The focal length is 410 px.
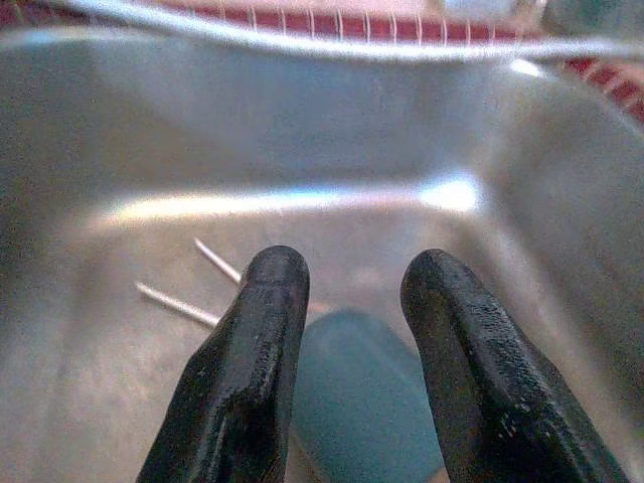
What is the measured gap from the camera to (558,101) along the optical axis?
27.9cm

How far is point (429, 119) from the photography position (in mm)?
301

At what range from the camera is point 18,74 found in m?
0.21

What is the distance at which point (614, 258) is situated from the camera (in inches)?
10.24

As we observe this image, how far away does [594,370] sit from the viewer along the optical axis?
0.27 meters

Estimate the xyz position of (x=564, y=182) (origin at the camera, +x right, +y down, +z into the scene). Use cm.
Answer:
(17.2, -4.1, 29.0)

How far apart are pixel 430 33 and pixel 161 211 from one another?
223 millimetres

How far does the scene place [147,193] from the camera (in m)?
0.29

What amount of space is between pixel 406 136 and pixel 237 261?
15.9 cm

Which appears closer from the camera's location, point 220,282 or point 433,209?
point 220,282

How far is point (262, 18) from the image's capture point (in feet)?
0.78

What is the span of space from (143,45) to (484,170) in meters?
0.26

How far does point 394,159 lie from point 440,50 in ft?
0.30

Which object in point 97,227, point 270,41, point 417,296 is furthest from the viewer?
point 97,227

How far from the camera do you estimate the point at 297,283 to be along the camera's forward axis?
8.4cm

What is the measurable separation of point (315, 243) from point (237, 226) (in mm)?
62

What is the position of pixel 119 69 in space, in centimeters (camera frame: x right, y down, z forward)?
(-12.0, -9.9, 23.5)

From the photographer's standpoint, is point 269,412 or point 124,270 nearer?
point 269,412

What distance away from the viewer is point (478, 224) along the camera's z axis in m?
0.34

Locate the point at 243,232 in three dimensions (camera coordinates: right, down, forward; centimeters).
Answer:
(-6.3, -0.5, 31.4)

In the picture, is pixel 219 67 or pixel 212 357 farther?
pixel 219 67

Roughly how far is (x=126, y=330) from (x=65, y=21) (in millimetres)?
179

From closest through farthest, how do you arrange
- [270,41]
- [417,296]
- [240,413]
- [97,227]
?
[240,413] < [417,296] < [270,41] < [97,227]
